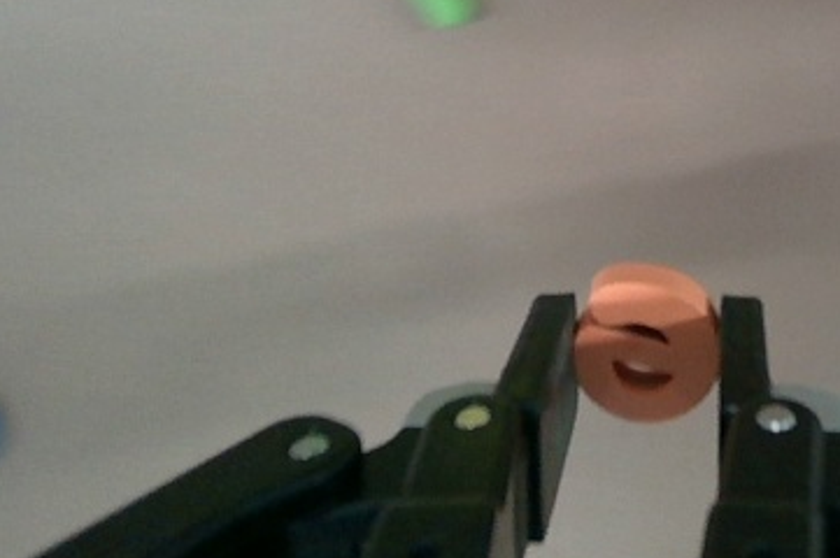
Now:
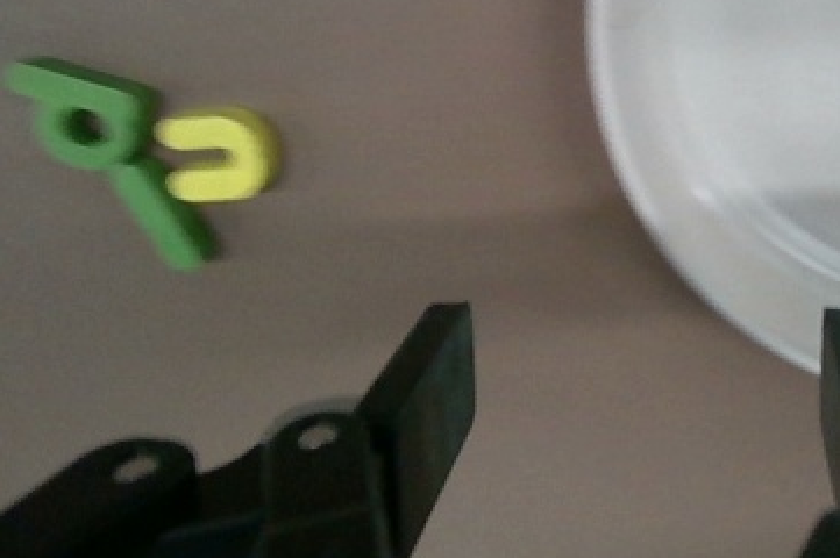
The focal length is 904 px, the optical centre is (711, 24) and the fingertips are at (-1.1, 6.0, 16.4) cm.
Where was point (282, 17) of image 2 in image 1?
out of view
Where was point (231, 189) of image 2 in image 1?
out of view
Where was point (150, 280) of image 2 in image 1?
[410, 41]
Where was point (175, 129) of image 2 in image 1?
out of view
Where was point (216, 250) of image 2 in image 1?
[477, 4]
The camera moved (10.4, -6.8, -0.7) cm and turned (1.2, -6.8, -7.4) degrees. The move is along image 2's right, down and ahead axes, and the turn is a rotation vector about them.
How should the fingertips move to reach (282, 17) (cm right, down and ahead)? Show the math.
In image 1: out of view, so can't triangulate
Depth by eye ~ 22.9 cm
Right of the camera = (x - centre x) * depth / focal length = (282 - 711) * 22.9 / 904 = -10.9 cm
Down from the camera = (y - centre y) * depth / focal length = (17 - 24) * 22.9 / 904 = -0.2 cm
From the fingertips = (right, down, depth) - fingertips = (-10.9, -0.2, 22.9) - (-1.1, 6.0, 16.4) = (-9.8, -6.2, 6.5) cm
Would closing now pinch that exact spot? no
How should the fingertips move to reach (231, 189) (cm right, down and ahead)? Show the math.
In image 1: out of view, so can't triangulate
Depth by eye ~ 23.2 cm
Right of the camera = (x - centre x) * depth / focal length = (231 - 711) * 23.2 / 904 = -12.3 cm
Down from the camera = (y - centre y) * depth / focal length = (189 - 24) * 23.2 / 904 = 4.2 cm
From the fingertips = (right, down, depth) - fingertips = (-12.3, 4.2, 23.2) - (-1.1, 6.0, 16.4) = (-11.2, -1.8, 6.8) cm
Would closing now pinch that exact spot? no
